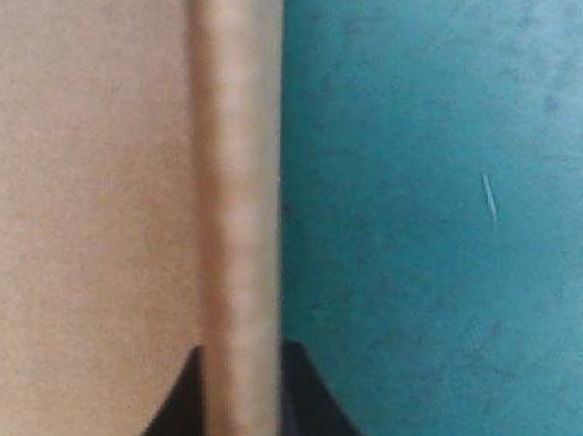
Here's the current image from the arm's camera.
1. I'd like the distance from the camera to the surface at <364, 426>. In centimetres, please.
around 18.6 cm
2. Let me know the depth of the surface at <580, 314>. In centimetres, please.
around 16.8 cm
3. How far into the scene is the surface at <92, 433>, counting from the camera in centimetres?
around 17.7 cm
